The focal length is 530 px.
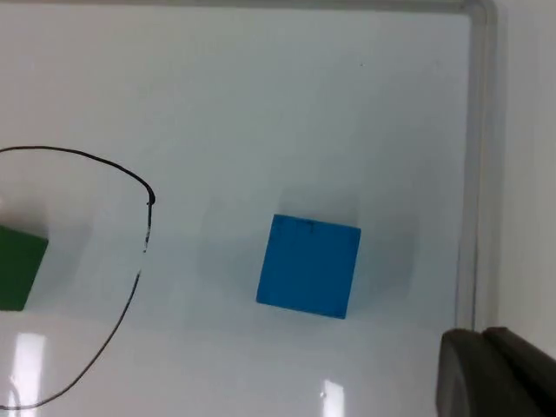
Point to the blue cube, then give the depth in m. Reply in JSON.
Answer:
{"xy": [309, 265], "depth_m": 0.284}

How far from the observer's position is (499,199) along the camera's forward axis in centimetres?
33.1

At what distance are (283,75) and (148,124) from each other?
101 mm

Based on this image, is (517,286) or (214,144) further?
(214,144)

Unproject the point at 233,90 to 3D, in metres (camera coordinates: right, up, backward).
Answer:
(-0.030, 0.092, -0.369)

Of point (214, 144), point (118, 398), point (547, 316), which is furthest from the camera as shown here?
point (214, 144)

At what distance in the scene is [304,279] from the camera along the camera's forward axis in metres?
0.283

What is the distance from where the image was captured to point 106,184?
0.366 meters

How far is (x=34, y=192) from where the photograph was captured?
37.2cm

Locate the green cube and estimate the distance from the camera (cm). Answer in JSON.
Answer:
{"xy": [20, 267], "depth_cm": 34.2}

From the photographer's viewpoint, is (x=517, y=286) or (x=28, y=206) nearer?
(x=517, y=286)

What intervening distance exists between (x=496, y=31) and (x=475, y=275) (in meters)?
0.164

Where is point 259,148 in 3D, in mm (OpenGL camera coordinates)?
(-12, 50, -357)

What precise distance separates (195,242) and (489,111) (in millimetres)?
209

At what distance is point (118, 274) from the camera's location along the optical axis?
35.2cm

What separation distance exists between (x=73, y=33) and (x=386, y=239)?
273 mm

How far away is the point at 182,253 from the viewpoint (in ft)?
1.145

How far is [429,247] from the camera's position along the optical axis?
0.329 metres

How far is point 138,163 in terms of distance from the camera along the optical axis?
1.203ft
